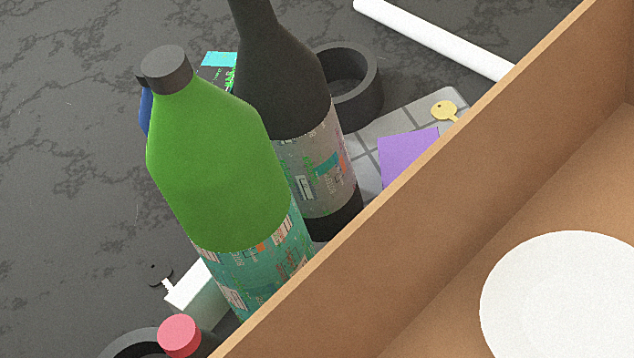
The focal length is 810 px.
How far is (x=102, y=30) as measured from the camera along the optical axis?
42.98 inches

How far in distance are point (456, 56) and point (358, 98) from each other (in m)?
0.126

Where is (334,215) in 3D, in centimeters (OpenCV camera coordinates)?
(1.6, 3.4, 75.8)

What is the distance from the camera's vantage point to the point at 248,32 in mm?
613

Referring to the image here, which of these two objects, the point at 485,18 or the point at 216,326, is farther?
the point at 485,18

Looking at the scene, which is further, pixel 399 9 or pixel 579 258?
pixel 399 9

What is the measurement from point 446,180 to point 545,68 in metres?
0.126

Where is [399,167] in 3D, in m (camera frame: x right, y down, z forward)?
(0.080, -0.012, 0.795)

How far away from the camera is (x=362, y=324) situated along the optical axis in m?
0.649

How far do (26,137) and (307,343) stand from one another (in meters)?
0.548

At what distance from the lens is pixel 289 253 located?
63.6cm

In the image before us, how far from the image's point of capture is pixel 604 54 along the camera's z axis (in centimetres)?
72.4

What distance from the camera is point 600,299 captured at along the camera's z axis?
2.167 ft

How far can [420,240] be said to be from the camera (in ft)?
2.135

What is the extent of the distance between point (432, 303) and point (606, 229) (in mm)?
167

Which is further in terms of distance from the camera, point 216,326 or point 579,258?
point 216,326

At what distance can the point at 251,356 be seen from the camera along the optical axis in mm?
559
